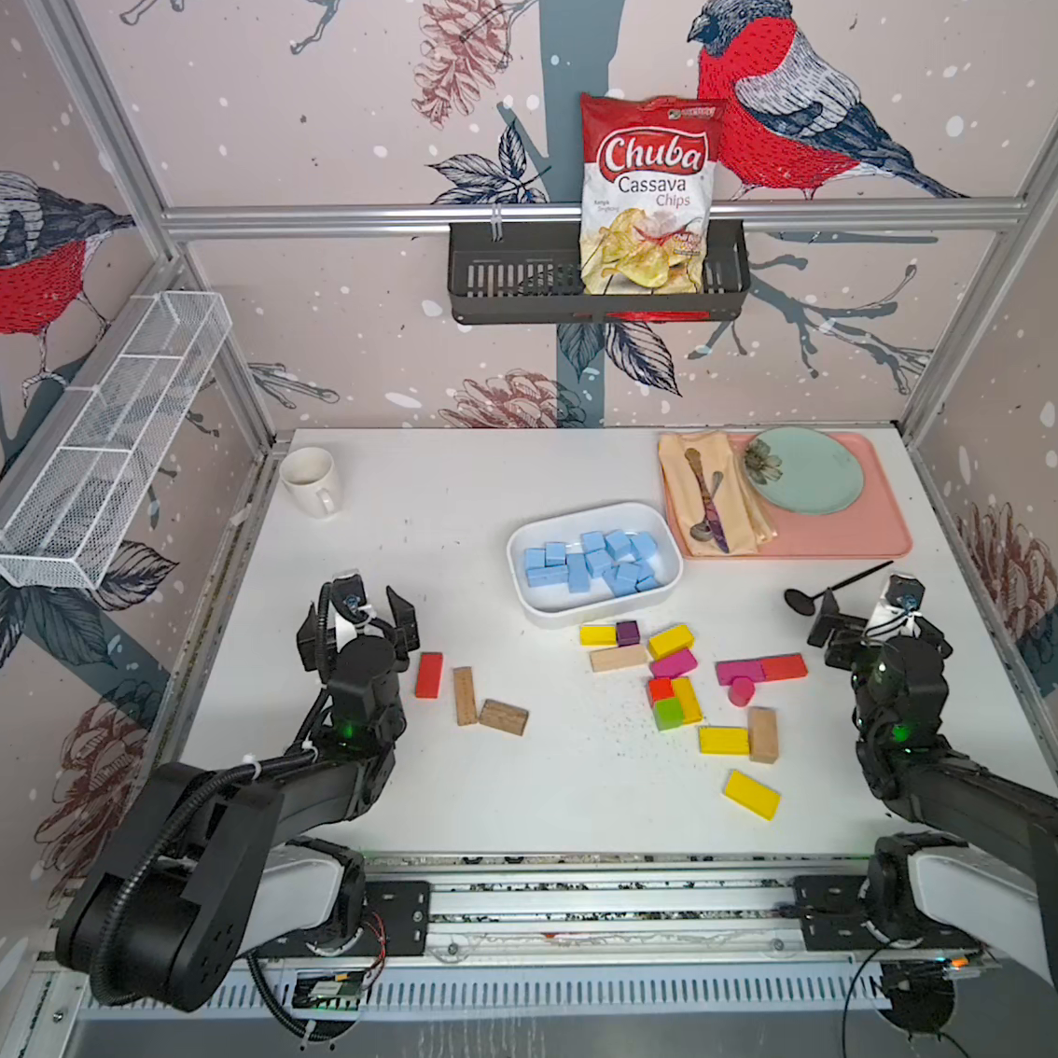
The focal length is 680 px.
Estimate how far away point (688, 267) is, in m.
0.891
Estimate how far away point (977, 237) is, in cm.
98.8
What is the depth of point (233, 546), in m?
1.129
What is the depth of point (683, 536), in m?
1.064
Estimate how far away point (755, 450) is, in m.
1.179
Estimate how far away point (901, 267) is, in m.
1.031
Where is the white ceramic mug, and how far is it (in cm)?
(306, 471), 107.5 cm
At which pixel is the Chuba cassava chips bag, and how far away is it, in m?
(646, 208), 0.864 m
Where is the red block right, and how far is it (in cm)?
(786, 666), 92.2 cm
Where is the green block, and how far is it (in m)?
(669, 711), 0.886 m
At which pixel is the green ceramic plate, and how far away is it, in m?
(805, 471), 1.150 m
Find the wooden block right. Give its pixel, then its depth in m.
(763, 721), 0.868 m
